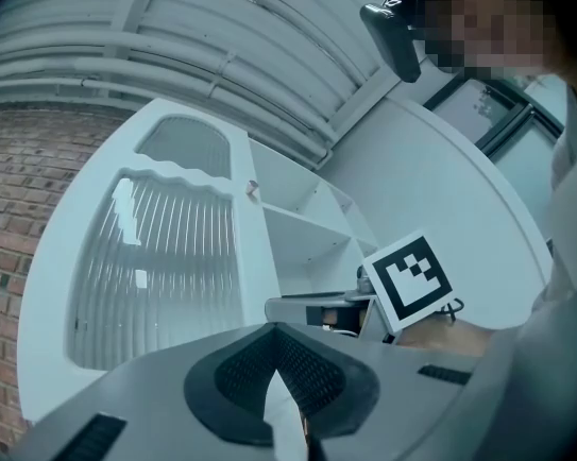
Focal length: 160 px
Q: I need to know which is nearer the camera, pixel <325, 116> or pixel <231, 252>. Use a full sentence.
A: Of pixel <325, 116> and pixel <231, 252>, nearest the camera position is pixel <231, 252>.
Q: I need the actual distance from pixel <301, 142> to pixel <231, 252>, not the on-screen one. Measure in centimetres. Tell me briefly.
A: The estimated distance from pixel <231, 252> to pixel <301, 142> is 118.2 centimeters.
Q: Does pixel <221, 184> appear deeper in the image than pixel <377, 119>? Return a boolean.
A: False
Q: Pixel <301, 142> and pixel <329, 335>: which is further from the camera? Use a full sentence.
A: Between pixel <301, 142> and pixel <329, 335>, the one lying at greater depth is pixel <301, 142>.
Q: Tell me the distance from the camera to pixel <301, 246>. Measure in centimetres. Tell me briefly.
A: The camera sees pixel <301, 246> at a depth of 52.2 centimeters.
Q: I want to know how far pixel <329, 335> is from pixel <221, 184>. Measure in centimetres. Use a full sentence.
A: Measured point to point, pixel <329, 335> and pixel <221, 184> are 26.9 centimeters apart.
